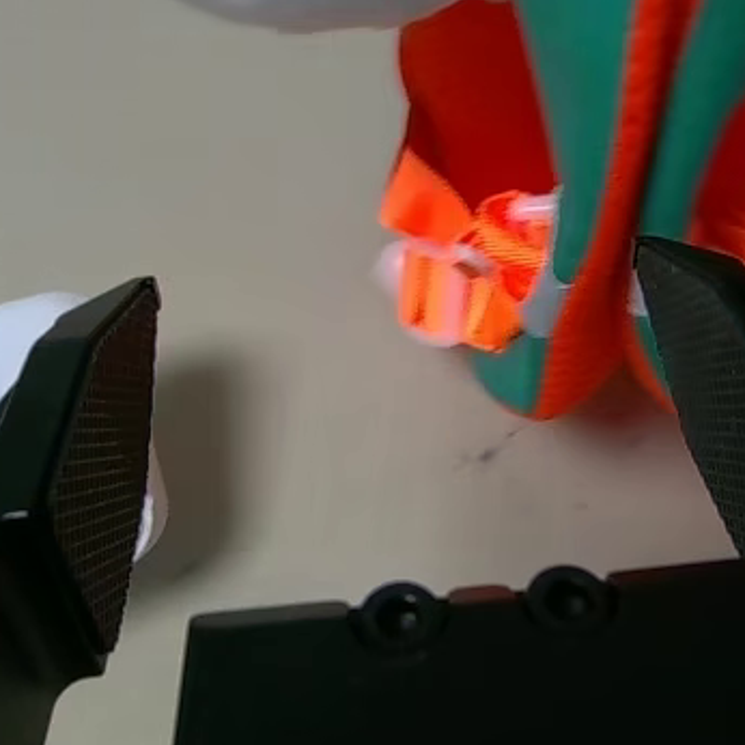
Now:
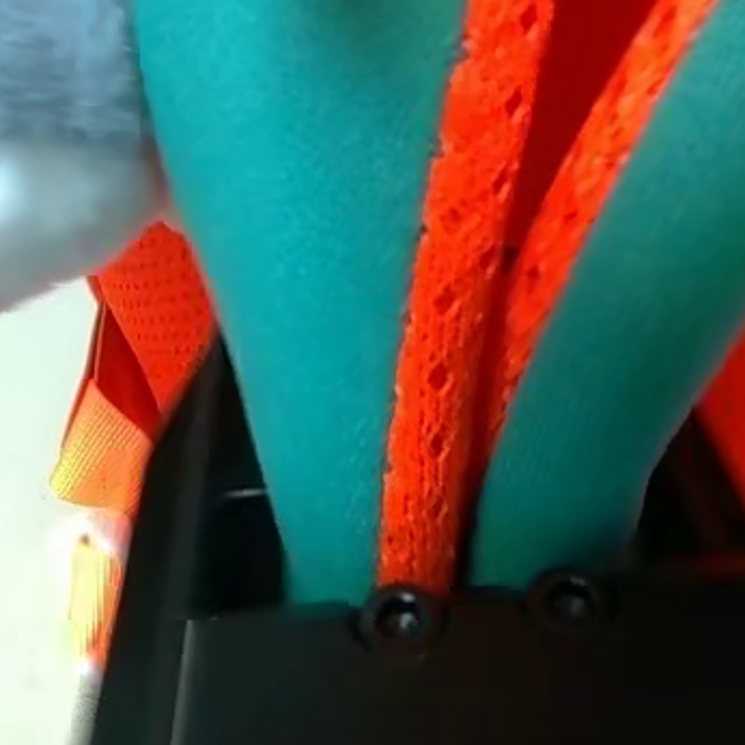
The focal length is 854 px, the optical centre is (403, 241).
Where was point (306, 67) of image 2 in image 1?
out of view
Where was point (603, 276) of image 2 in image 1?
out of view
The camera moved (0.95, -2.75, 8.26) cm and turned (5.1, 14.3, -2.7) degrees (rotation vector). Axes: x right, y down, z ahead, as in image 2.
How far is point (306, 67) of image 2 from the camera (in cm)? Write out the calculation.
Same point in image 1: out of view, so can't triangulate
Depth: about 6.1 cm
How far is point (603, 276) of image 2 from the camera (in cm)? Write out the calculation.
Same point in image 1: out of view, so can't triangulate
Depth: about 6.4 cm
